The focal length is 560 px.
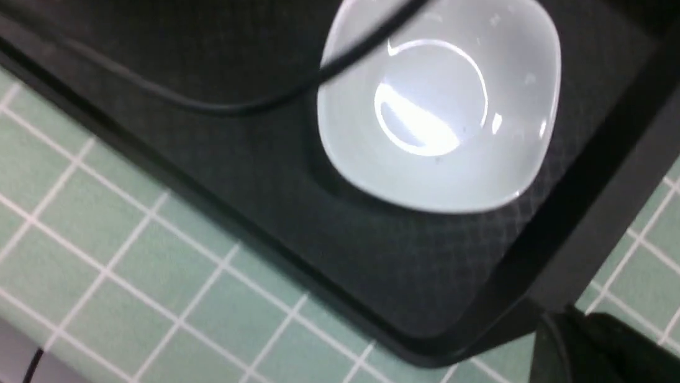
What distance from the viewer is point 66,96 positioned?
0.31 metres

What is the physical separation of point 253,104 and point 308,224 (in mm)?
73

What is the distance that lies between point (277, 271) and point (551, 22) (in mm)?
203

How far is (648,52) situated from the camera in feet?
1.11

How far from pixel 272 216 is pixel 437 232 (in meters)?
0.10

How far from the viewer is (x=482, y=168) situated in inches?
12.29

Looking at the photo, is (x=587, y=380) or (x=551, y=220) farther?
(x=551, y=220)

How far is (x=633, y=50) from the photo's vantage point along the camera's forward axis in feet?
1.11

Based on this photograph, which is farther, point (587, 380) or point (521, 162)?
point (521, 162)

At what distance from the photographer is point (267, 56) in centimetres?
32.1

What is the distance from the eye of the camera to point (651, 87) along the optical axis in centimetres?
32.2

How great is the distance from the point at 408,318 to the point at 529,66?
156 mm

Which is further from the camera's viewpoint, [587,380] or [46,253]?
[46,253]

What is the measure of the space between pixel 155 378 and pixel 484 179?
0.21m

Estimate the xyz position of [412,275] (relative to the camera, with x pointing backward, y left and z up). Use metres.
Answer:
(-0.322, -0.042, -0.049)

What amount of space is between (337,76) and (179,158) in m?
0.10

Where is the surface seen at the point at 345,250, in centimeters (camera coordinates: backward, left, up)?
(-32.0, -0.3, -3.3)

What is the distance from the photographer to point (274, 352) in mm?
318

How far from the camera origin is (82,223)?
12.38 inches

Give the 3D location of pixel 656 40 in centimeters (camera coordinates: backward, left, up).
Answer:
(-33.9, -19.3, 9.2)

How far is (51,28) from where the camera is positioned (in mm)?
314
